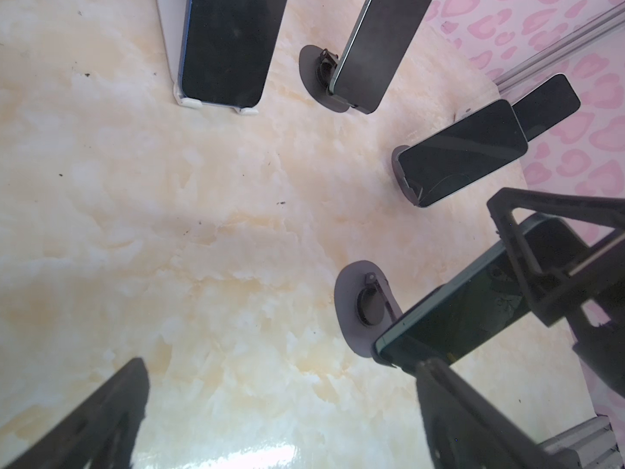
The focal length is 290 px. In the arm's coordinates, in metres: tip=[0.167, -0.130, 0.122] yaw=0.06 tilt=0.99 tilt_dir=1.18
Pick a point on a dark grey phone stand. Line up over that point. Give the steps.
Dark grey phone stand: pixel (366, 306)
Spot straight below the gripper: (176, 358)
Gap right in the picture: about 0.172 m
Gap up in the picture: about 0.037 m
Picture right, in the arm's axes = (cos(yaw), sin(yaw)) = (cos(0.06), sin(0.06)) = (0.998, 0.060)
Picture up, in the arm's axes = (-sin(yaw), cos(yaw)) = (-0.060, 0.998)
Move = gap right * picture right + gap up * picture up = 0.172 * (0.998, 0.060) + 0.037 * (-0.060, 0.998) = (0.169, 0.047) m
New position = tip + move = (0.167, -0.130) + (0.169, 0.047) = (0.336, -0.083) m
Distance to move = sqrt(0.169^2 + 0.047^2) = 0.175 m
Lined up to begin with (within 0.02 m)? 0.175 >= 0.02, so no
